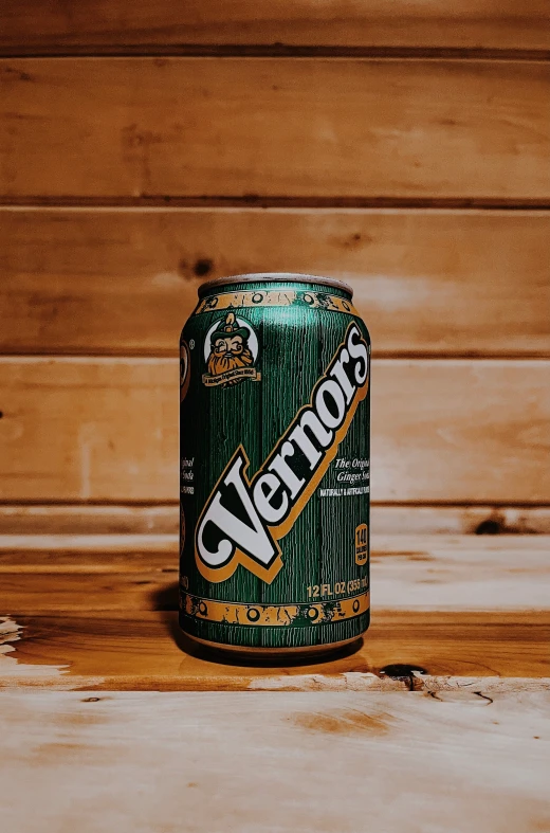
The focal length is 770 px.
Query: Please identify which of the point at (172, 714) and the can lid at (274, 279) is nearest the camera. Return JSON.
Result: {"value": "point at (172, 714)"}
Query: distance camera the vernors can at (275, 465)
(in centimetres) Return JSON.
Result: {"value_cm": 25.4}
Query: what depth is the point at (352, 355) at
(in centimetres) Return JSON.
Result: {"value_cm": 26.6}
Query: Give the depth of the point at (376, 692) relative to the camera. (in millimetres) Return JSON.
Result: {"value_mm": 238}
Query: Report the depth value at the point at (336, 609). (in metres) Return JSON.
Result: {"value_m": 0.256}
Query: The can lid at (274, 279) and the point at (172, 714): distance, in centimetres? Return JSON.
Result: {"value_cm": 14.2}
